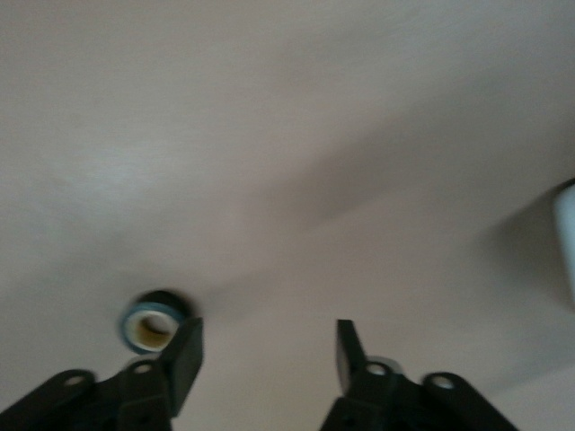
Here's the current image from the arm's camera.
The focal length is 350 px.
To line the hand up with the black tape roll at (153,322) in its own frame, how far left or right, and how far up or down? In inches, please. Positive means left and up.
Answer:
[4.1, -1.4]
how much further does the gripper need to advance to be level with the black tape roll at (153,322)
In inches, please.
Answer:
4.8
